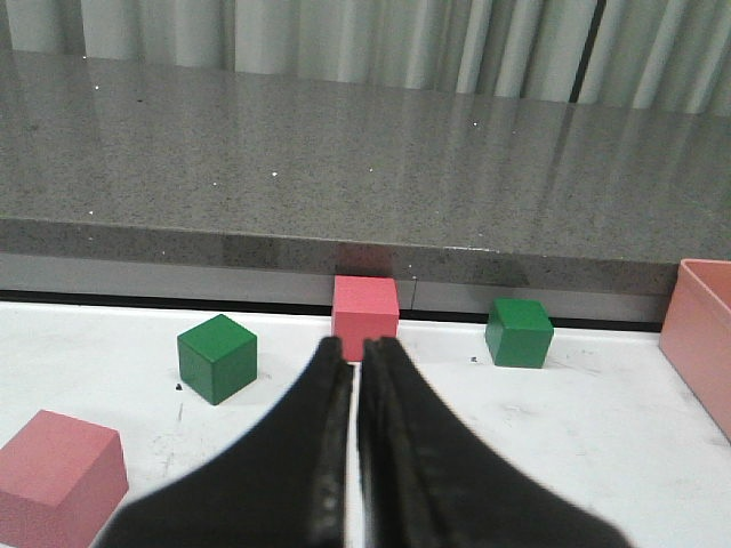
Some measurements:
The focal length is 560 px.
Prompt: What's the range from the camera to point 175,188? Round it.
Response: 61 centimeters.

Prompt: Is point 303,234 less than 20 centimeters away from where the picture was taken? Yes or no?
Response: No.

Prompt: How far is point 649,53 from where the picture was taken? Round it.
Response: 109 centimeters.

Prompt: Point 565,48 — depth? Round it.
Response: 108 centimeters.

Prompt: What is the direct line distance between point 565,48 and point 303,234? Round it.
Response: 78 centimeters.

